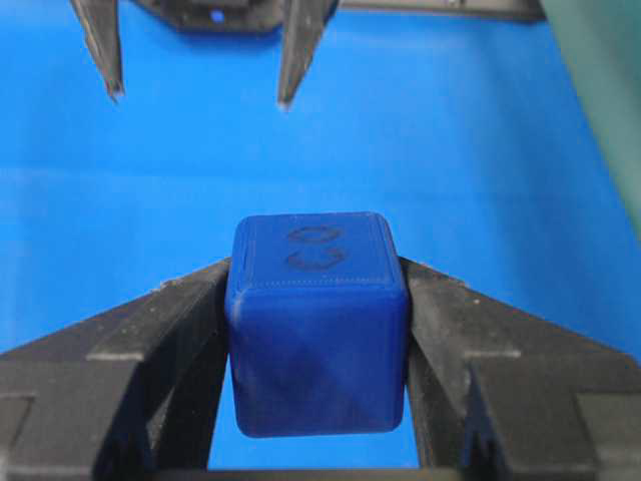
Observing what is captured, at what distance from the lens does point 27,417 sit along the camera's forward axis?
3.05 inches

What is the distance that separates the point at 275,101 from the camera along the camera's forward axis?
60.2 centimetres

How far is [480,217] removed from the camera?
557 mm

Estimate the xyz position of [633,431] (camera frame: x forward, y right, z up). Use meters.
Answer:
(0.078, 0.038, -0.022)

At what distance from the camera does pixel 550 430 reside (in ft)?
0.254

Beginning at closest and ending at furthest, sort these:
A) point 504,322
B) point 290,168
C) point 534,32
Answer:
point 504,322 < point 290,168 < point 534,32

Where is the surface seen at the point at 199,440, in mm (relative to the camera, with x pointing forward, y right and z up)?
(119, -21, -35)

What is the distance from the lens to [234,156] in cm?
56.3

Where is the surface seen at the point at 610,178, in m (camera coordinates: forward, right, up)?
(0.602, 0.273, 0.064)

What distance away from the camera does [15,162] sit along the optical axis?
1.724ft

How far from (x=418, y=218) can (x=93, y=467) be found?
48.9 cm

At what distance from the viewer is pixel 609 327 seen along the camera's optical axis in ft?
1.695

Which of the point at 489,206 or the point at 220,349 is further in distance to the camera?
the point at 489,206

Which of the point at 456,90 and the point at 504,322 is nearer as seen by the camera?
the point at 504,322

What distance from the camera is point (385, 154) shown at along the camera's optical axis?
58.1cm

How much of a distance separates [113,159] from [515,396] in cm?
51.2

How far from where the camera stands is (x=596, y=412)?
0.078 m

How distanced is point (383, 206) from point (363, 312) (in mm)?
435

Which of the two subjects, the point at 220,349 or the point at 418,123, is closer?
the point at 220,349

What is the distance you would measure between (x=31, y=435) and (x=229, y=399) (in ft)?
1.250

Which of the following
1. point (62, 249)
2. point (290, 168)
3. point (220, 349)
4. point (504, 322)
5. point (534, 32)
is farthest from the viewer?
point (534, 32)

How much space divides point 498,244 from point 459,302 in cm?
45.0

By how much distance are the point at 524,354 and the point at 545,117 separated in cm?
59.2
